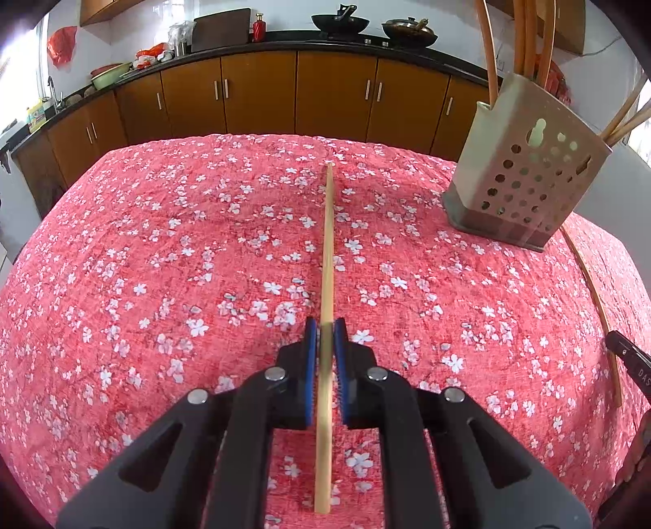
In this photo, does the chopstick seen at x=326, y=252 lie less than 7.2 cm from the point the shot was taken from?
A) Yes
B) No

B

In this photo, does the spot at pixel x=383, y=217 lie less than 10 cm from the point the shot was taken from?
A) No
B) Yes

A

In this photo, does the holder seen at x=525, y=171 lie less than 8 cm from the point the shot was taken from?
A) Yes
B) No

B

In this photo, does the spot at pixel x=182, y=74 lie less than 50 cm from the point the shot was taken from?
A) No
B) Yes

A

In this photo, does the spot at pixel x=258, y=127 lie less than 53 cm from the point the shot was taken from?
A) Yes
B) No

B

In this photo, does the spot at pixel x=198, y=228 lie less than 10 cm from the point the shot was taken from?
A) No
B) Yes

A

